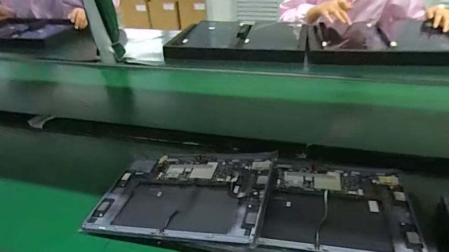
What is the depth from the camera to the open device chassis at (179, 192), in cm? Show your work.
Edges: (94, 207), (263, 215)
Physical size parallel to the image plane: about 25.0 cm
Apparent size = sqrt((263 - 94)^2 + (215 - 207)^2) = 169 px
Focal length: about 340 px
Depth = focal length * physical size / apparent size = 340 * 25.0 / 169 = 50.3 cm
